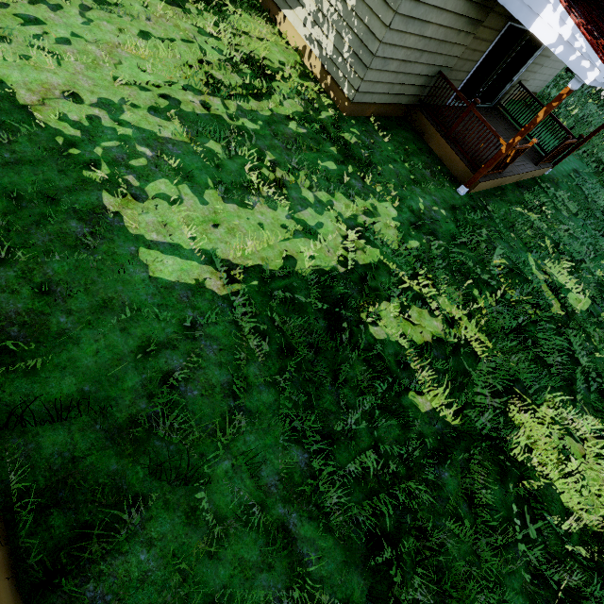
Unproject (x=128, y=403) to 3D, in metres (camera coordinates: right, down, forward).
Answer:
(-1.87, 1.10, 3.26)

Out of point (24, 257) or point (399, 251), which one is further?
point (399, 251)

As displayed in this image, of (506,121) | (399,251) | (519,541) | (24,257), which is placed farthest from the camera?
(506,121)

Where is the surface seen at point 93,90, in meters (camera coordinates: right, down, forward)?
(-3.48, -3.55, 5.05)

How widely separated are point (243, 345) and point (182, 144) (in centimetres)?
374

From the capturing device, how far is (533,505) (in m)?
4.48

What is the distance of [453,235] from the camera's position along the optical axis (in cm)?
693

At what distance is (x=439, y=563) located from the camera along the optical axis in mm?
3666

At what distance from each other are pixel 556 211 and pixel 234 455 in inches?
466

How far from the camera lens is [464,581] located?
11.7ft

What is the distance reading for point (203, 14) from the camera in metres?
7.37

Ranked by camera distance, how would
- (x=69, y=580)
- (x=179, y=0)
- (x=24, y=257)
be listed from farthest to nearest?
(x=179, y=0)
(x=24, y=257)
(x=69, y=580)

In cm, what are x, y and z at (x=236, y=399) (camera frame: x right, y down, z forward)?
(-80, 119, 367)

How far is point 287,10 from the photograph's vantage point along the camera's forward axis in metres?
8.00

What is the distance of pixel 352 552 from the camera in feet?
11.0

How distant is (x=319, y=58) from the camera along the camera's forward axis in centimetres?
764

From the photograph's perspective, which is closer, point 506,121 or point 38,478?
point 38,478

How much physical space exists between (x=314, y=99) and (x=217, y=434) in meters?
7.76

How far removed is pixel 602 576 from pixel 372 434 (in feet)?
12.0

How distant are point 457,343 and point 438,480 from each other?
2344 mm

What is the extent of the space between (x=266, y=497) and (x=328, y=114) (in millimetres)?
7925

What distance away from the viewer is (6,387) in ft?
9.71

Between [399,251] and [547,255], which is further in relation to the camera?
[547,255]
